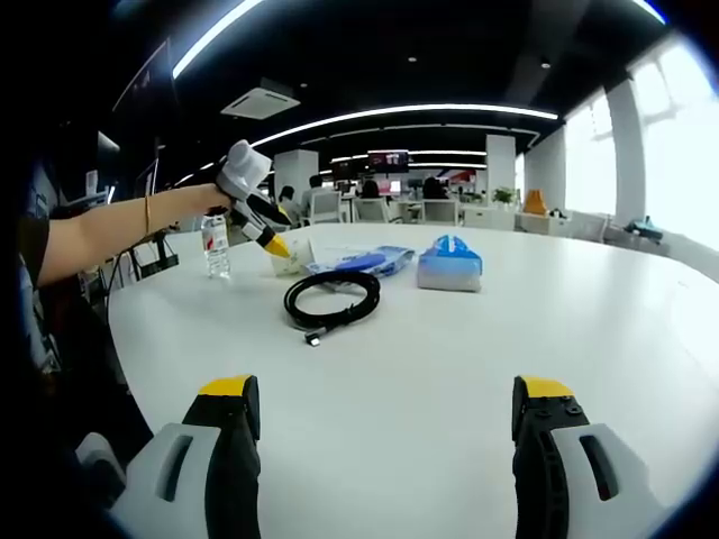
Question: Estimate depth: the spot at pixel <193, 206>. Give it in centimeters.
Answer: ~27.7 centimeters

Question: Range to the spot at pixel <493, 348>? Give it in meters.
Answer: ~0.216 meters

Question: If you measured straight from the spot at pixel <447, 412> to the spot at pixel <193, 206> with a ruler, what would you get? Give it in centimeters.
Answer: ~42.1 centimeters

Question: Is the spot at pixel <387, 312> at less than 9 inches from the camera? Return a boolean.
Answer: false

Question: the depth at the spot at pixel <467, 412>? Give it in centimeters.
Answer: ~14.4 centimeters

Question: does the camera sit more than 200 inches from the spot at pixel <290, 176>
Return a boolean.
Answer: false

